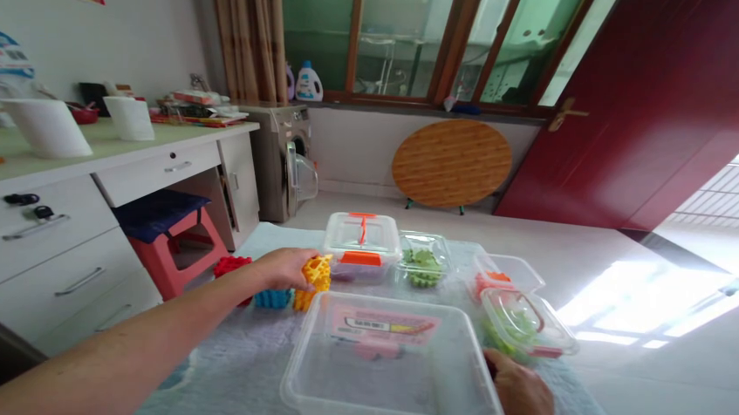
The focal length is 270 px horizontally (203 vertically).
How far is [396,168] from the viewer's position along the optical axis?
2.106m

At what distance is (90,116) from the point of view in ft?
2.899

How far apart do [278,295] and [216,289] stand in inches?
7.08

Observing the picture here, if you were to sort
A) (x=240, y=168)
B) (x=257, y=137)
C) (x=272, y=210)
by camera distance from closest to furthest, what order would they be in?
(x=240, y=168) → (x=257, y=137) → (x=272, y=210)

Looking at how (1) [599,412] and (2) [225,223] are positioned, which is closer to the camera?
(1) [599,412]

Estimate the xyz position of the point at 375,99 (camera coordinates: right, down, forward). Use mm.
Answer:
(36, -1022, 2053)

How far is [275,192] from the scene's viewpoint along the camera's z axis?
1.607 m

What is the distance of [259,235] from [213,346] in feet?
1.153

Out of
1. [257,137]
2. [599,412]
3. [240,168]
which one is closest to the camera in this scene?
[599,412]

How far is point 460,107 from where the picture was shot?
203.1 cm

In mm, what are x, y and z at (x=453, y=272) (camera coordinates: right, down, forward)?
(184, 195, 603)

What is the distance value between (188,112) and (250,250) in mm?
860

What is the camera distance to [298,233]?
2.262ft

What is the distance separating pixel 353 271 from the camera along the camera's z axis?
532mm

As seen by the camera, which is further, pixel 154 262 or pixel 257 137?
pixel 257 137

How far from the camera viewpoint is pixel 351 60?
6.165ft

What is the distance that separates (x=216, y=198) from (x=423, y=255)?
934mm

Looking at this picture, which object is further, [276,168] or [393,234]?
[276,168]

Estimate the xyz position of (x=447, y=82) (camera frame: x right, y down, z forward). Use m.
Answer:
(0.511, -1.090, 1.954)

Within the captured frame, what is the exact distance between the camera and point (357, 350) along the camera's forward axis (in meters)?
0.380

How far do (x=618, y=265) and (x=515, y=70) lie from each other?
2477 mm

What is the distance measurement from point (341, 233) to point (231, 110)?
103.2 centimetres

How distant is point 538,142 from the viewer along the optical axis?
1.948 meters
